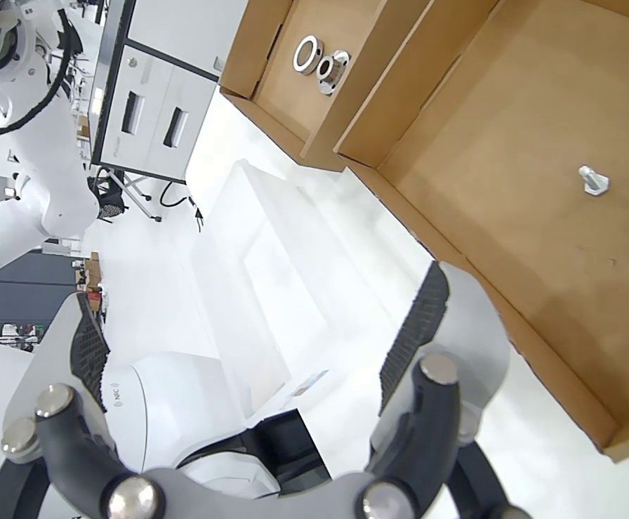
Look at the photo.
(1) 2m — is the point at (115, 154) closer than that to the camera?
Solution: yes
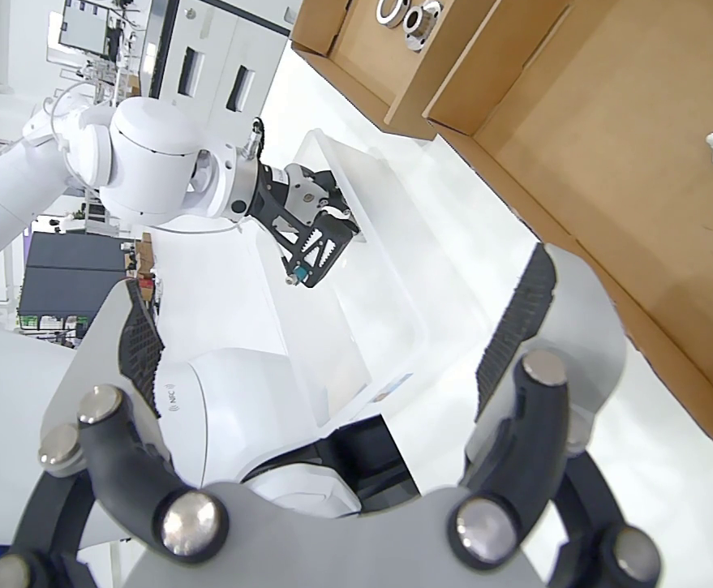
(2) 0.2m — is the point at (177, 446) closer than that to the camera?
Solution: no
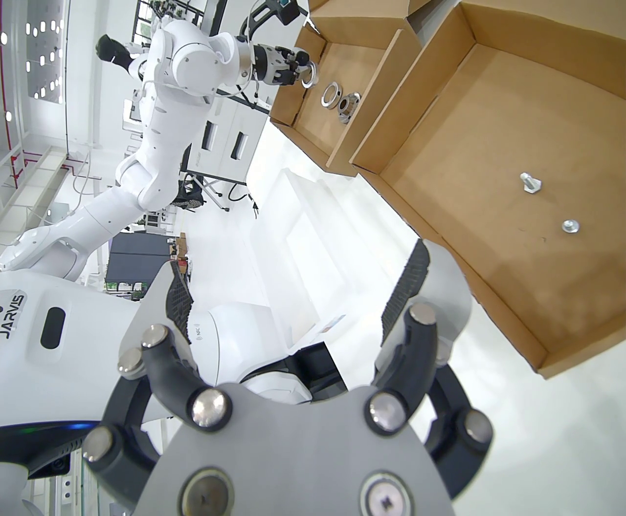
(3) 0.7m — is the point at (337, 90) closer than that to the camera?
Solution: yes
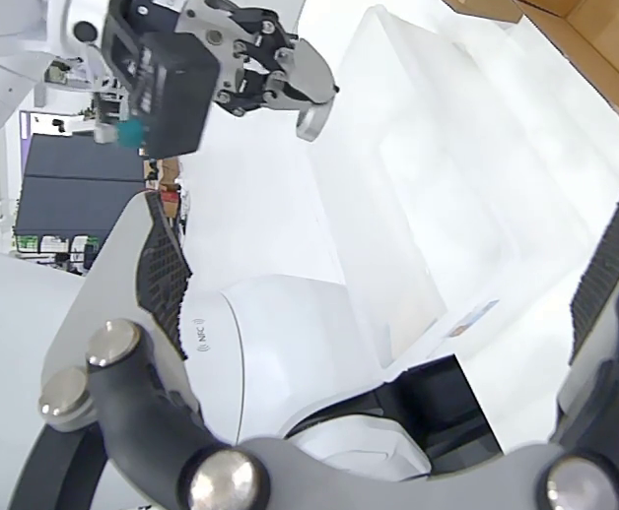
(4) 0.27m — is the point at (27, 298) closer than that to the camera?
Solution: no
